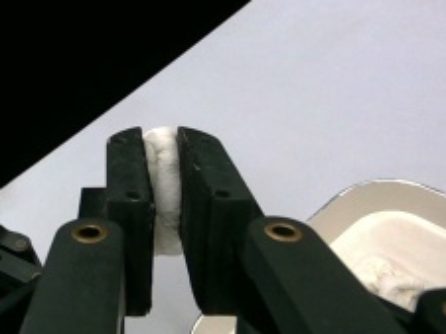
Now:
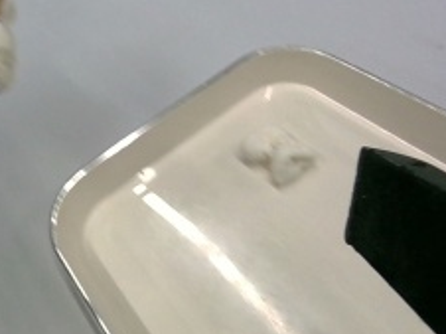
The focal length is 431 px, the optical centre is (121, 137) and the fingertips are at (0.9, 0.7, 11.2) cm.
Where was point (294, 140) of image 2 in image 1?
[400, 269]
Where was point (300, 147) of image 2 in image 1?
[406, 277]
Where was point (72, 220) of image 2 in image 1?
out of view
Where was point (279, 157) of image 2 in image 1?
[385, 288]
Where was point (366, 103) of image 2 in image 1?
out of view
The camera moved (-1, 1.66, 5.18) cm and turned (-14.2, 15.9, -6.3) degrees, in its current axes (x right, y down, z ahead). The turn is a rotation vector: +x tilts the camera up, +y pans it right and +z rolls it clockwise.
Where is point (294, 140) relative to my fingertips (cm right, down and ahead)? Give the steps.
In image 1: (400, 269)
Lens distortion: small
With the camera's turn undone = (400, 269) rotated by (14.2, -15.9, 6.3) degrees = (237, 168)
Disparity in x = 237 - 294 = -57 px
Pixels from centre = 237 - 121 = 116 px
Depth = (focal length * move right - pixels from centre * move ahead) / disparity = (431 * (-1) - 116 * 5.18) / (-57) = (-431 - 600.88) / (-57) = -1031.88 / (-57) = 18.1 cm
Right of the camera = (x - centre x) * depth / focal length = (294 - 121) * 18.1 / 431 = 7.3 cm
Down from the camera = (y - centre y) * depth / focal length = (140 - 137) * 18.1 / 431 = 0.1 cm
From the fingertips = (right, down, depth) - fingertips = (7.3, 0.1, 18.1) - (0.9, 0.7, 11.2) = (6.4, -0.6, 6.9) cm
Would the fingertips close on that exact spot? no
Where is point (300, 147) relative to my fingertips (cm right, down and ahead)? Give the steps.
In image 1: (406, 277)
Lens distortion: small
With the camera's turn undone = (406, 277) rotated by (14.2, -15.9, 6.3) degrees = (240, 175)
Disparity in x = 240 - 300 = -60 px
Pixels from centre = 240 - 121 = 119 px
Depth = (focal length * move right - pixels from centre * move ahead) / disparity = (431 * (-1) - 119 * 5.18) / (-60) = (-431 - 616.42) / (-60) = -1047.42 / (-60) = 17.5 cm
Right of the camera = (x - centre x) * depth / focal length = (300 - 121) * 17.5 / 431 = 7.3 cm
Down from the camera = (y - centre y) * depth / focal length = (147 - 137) * 17.5 / 431 = 0.4 cm
From the fingertips = (right, down, depth) - fingertips = (7.3, 0.4, 17.5) - (0.9, 0.7, 11.2) = (6.4, -0.3, 6.3) cm
Would the fingertips close on that exact spot? no
